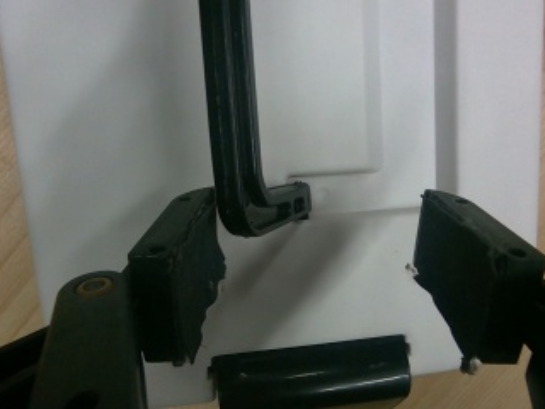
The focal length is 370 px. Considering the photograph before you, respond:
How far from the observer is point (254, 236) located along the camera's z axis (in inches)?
3.13

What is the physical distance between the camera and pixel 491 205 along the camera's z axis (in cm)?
12.8

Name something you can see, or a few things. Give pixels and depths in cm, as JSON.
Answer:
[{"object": "lid", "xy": [324, 103], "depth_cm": 12.3}, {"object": "black latch", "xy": [310, 375], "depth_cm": 12.6}]

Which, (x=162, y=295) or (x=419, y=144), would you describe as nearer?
(x=162, y=295)

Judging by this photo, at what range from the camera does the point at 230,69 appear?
68 millimetres

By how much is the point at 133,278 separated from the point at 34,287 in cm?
10.2

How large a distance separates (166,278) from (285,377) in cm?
7.7

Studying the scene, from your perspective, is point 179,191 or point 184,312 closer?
point 184,312

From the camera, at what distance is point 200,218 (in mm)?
83

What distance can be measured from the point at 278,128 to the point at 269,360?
3.11 inches

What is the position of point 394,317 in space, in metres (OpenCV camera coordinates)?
(0.044, 0.041, 0.133)

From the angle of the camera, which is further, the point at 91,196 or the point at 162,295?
the point at 91,196

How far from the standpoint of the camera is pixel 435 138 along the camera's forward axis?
0.418 feet

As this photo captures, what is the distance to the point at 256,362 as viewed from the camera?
12.7cm

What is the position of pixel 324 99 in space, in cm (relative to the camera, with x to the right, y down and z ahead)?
(1.7, -3.5, 12.3)

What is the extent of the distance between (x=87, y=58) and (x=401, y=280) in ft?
0.420

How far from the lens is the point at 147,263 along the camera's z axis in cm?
6.9

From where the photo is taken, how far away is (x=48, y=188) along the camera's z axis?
0.120m
